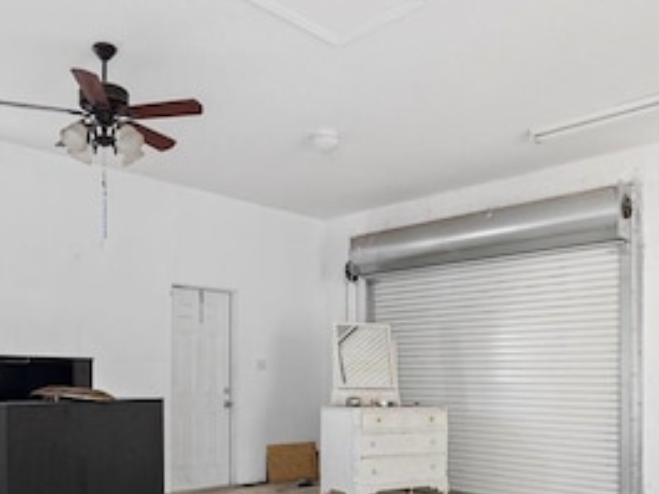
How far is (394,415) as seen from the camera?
580 cm

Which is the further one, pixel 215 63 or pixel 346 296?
pixel 346 296

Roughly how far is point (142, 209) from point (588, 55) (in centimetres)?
387

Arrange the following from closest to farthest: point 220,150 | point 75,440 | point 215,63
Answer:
point 75,440, point 215,63, point 220,150

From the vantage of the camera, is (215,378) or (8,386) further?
(215,378)

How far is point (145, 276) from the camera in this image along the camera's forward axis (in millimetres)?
6163

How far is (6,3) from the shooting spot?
347 centimetres

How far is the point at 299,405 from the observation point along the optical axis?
290 inches

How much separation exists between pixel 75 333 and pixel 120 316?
1.56 feet

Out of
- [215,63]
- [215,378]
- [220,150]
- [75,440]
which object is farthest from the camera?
[215,378]

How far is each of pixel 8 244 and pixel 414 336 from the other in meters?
4.06

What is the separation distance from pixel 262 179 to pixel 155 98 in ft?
6.55

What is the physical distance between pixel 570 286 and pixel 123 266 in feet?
13.1

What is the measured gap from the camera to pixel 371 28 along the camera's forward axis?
3828 millimetres

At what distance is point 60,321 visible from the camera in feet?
18.0

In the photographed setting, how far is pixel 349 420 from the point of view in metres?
5.61

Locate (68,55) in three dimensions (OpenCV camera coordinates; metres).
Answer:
(-1.53, -1.06, 3.98)

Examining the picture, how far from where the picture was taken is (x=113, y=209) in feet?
19.8

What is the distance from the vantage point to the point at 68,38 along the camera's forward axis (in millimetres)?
3794

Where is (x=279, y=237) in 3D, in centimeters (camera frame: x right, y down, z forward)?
(-60, -4, 753)

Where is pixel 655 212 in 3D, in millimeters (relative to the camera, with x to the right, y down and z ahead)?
(2552, -191, 5725)

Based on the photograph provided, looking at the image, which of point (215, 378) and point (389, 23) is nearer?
point (389, 23)

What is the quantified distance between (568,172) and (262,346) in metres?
3.37
